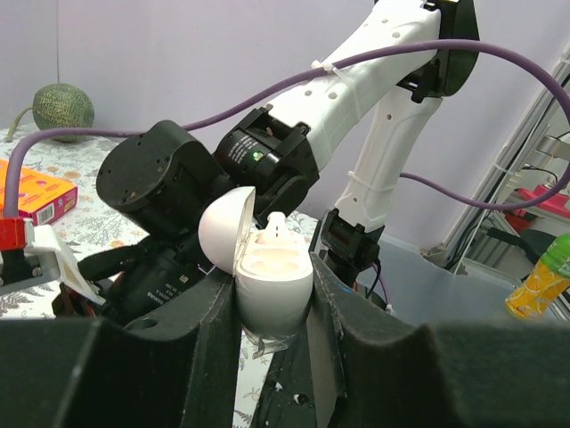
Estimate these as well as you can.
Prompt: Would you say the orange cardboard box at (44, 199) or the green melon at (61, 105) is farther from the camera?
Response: the green melon

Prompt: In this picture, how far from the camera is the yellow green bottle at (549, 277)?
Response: 25.2 inches

